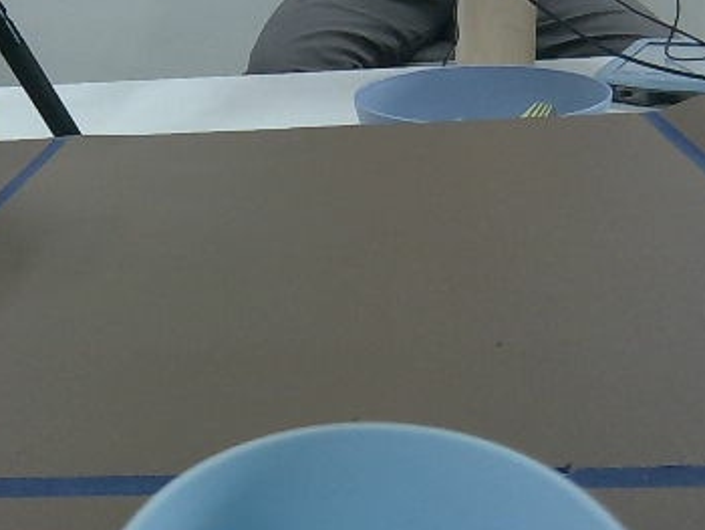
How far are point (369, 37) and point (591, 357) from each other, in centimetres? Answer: about 111.6 cm
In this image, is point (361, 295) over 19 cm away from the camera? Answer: yep
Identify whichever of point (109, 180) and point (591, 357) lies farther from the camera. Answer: point (109, 180)
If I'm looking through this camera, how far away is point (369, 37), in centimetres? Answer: about 139.6 cm
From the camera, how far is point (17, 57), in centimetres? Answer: about 80.2 cm
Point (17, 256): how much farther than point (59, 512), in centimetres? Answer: about 18.0 cm
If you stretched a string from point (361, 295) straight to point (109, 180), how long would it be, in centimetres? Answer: about 22.5 cm
